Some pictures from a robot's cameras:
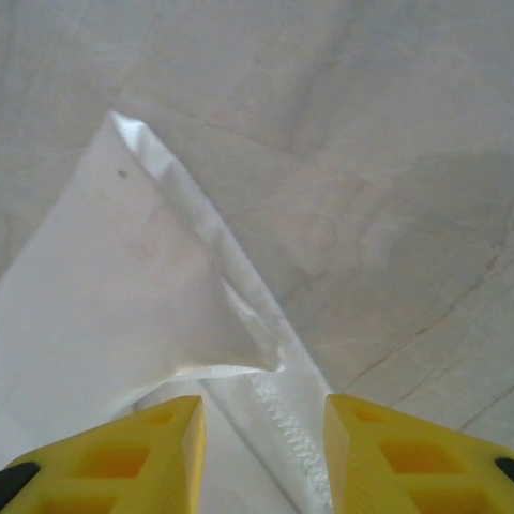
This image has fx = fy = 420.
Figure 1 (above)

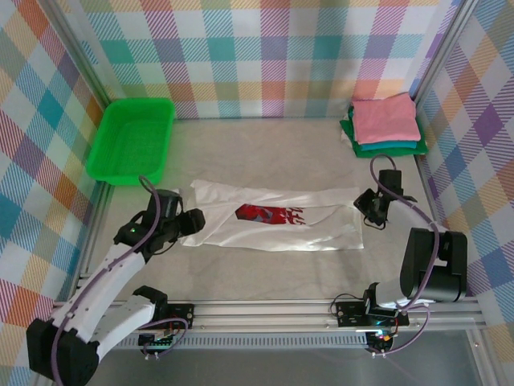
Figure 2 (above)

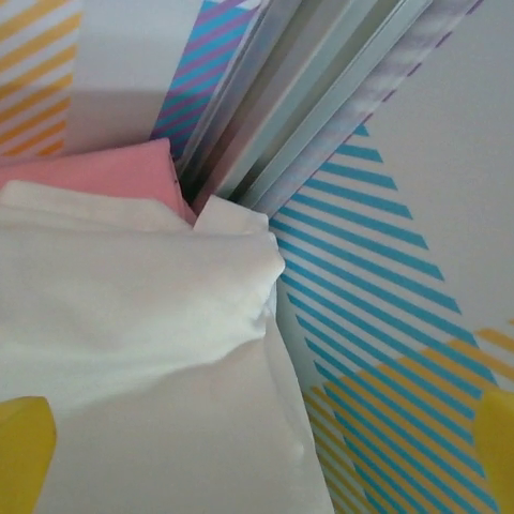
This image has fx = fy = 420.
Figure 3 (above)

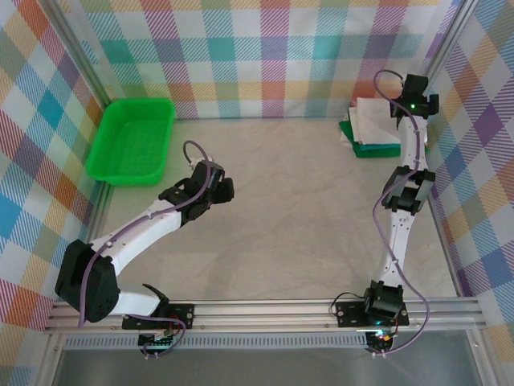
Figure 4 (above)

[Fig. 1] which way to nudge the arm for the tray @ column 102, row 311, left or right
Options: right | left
left
